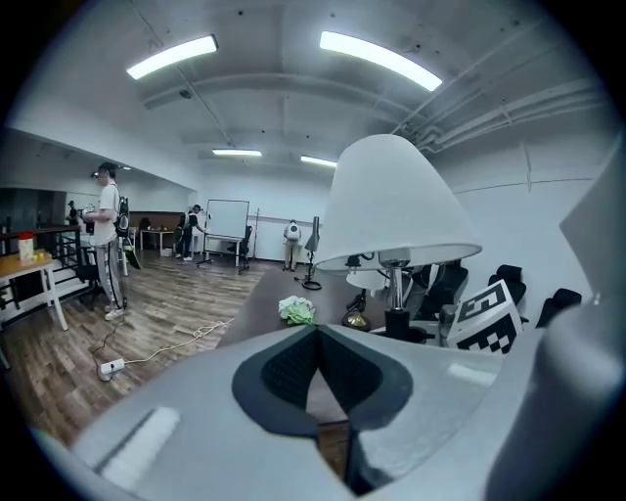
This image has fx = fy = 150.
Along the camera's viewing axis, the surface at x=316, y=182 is 411 cm out.
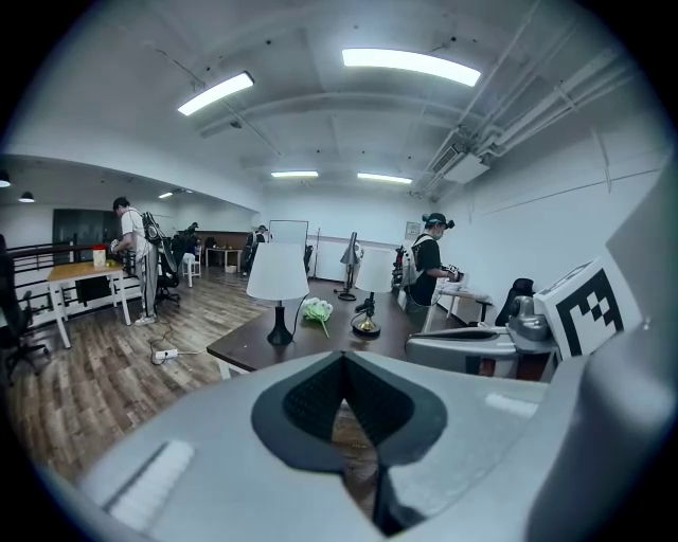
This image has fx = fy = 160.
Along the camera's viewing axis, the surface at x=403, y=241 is 421 cm out.
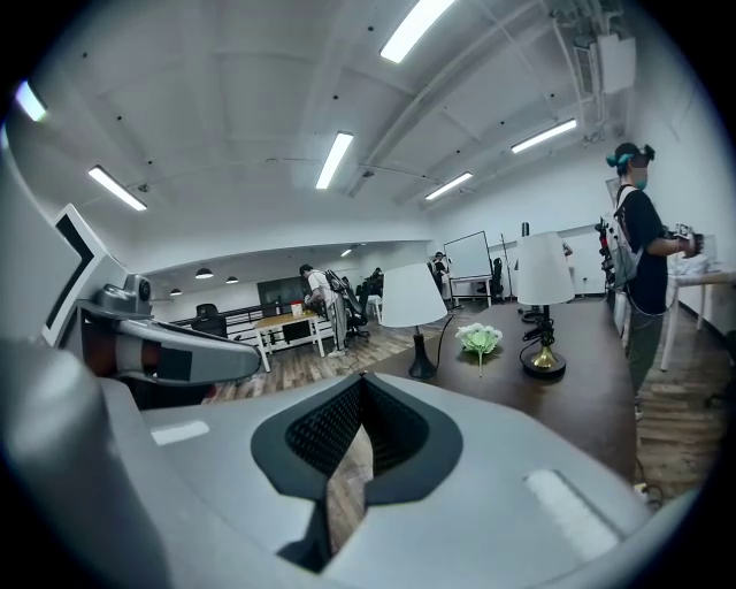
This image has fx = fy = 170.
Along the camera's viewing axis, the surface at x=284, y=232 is 329 cm out.
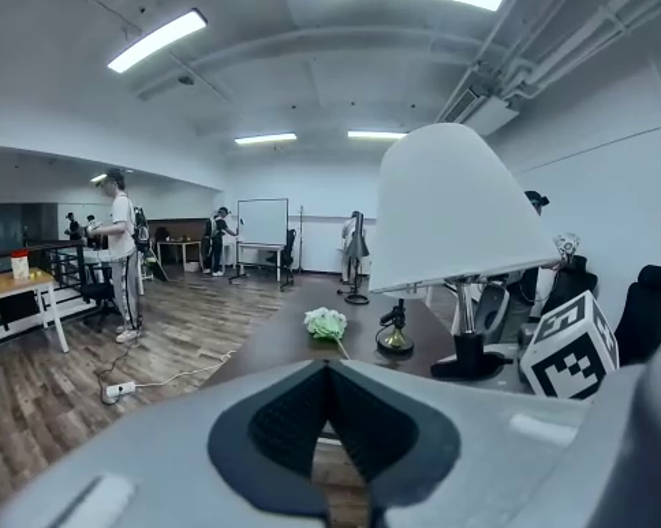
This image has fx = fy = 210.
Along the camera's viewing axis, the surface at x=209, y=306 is 264 cm out.
